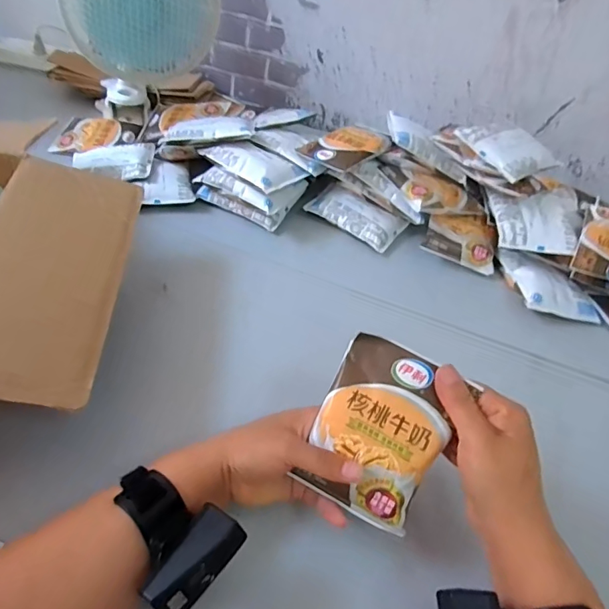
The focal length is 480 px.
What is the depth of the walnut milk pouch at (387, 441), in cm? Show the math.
Edges: (421, 356), (349, 512)
Physical size ~ 13.2 cm
Apparent size = sqrt((421 - 349)**2 + (512 - 356)**2) = 172 px
Depth = focal length * physical size / apparent size = 480 * 13.2 / 172 = 36.8 cm
